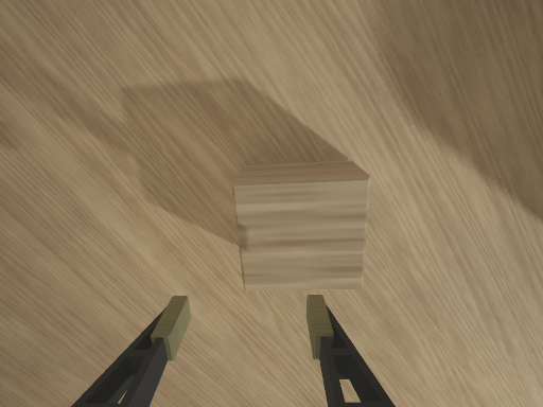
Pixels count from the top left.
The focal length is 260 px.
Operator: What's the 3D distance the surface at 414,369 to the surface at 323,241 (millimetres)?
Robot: Close to 134 millimetres.
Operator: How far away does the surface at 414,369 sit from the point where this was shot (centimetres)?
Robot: About 16.9 centimetres.
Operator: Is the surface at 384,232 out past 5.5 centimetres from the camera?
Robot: yep
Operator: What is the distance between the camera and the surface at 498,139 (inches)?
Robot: The surface at 498,139 sits about 4.7 inches away.
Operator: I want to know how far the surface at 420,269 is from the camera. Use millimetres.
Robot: 144 millimetres, roughly.
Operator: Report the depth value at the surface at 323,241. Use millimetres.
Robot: The depth is 104 millimetres.
